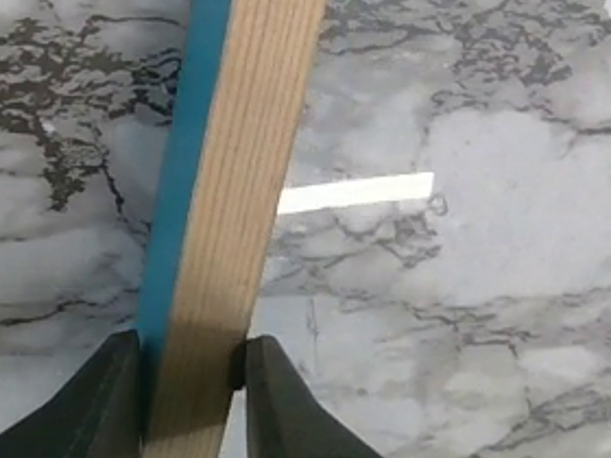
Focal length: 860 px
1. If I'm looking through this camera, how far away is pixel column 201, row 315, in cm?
13.4
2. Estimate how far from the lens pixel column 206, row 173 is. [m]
0.126
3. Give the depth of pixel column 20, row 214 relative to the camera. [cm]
14.0
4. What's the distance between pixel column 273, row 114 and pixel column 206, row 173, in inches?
0.5
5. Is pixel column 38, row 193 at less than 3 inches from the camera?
Nope.
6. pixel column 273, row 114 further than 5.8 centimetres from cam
Yep.
